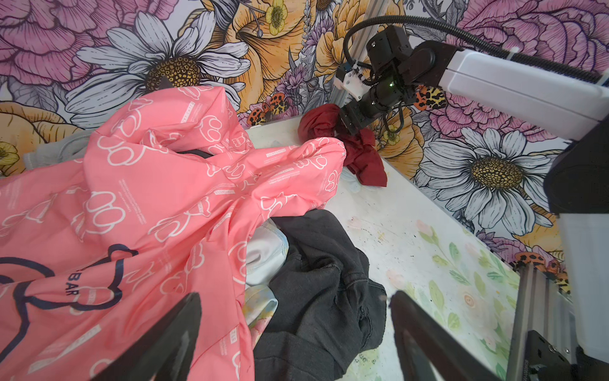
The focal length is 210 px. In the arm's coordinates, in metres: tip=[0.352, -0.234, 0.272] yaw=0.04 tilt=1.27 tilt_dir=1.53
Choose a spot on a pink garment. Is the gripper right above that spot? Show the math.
Pink garment: pixel (127, 226)
Going straight down, the gripper lands at: (251, 367)
Gap right in the image ~ -0.139 m
Gap up in the image ~ 0.092 m
Image right, in the arm's axes = (cos(yaw), sin(yaw)) = (cos(0.04), sin(0.04)) = (0.999, 0.040)
Image up, in the arm's axes = (-sin(yaw), cos(yaw)) = (-0.040, 0.999)
Move = gap right * image right + gap up * image up = -0.139 * (0.999, 0.040) + 0.092 * (-0.040, 0.999) = (-0.143, 0.086) m
Goal = tip + move = (0.352, -0.234) + (-0.143, 0.086) = (0.209, -0.148) m
Distance to move = sqrt((-0.143)**2 + 0.086**2) = 0.167 m
Lined up (within 0.02 m)? 0.167 >= 0.02, so no
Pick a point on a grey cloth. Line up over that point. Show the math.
Grey cloth: pixel (55, 152)
Going straight down, the gripper lands at: (251, 367)
Gap right in the image ~ -0.316 m
Gap up in the image ~ 0.227 m
Image right, in the arm's axes = (cos(yaw), sin(yaw)) = (cos(0.04), sin(0.04)) = (0.999, 0.040)
Image up, in the arm's axes = (-sin(yaw), cos(yaw)) = (-0.040, 0.999)
Move = gap right * image right + gap up * image up = -0.316 * (0.999, 0.040) + 0.227 * (-0.040, 0.999) = (-0.325, 0.214) m
Goal = tip + move = (0.352, -0.234) + (-0.325, 0.214) = (0.027, -0.020) m
Distance to move = sqrt((-0.325)**2 + 0.214**2) = 0.389 m
Lined up to begin with (within 0.02 m)? 0.389 >= 0.02, so no
